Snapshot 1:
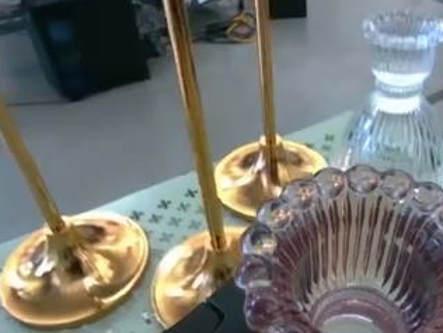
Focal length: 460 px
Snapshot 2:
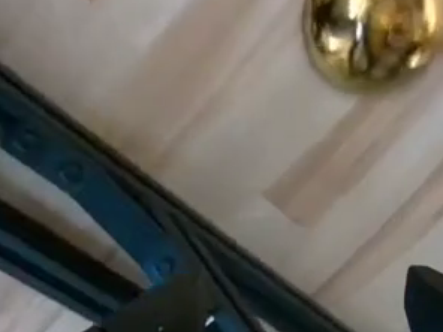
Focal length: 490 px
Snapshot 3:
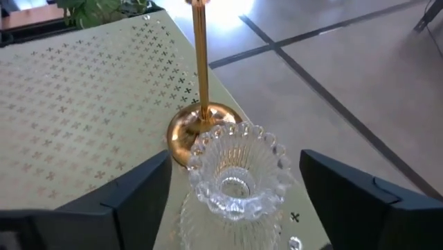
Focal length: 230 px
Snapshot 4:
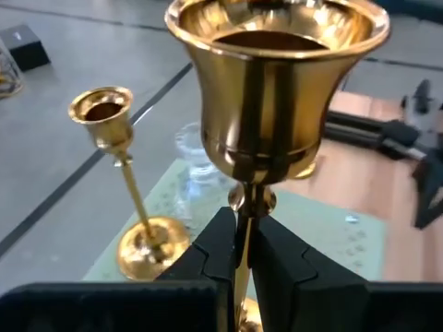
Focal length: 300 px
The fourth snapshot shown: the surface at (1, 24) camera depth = 3.1 m
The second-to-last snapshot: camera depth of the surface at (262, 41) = 1.9 m
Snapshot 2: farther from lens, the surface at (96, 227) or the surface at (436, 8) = the surface at (96, 227)
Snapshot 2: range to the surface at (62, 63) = 0.2 m
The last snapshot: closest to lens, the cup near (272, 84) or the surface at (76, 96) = the cup near (272, 84)
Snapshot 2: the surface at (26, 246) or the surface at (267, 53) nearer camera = the surface at (267, 53)
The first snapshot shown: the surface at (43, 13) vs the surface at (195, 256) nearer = the surface at (195, 256)
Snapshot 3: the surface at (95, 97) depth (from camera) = 0.2 m
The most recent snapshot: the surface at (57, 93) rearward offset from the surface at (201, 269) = 2.2 m
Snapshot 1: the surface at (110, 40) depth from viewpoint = 2.4 m
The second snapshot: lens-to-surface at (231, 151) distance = 0.2 m
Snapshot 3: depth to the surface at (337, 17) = 2.2 m
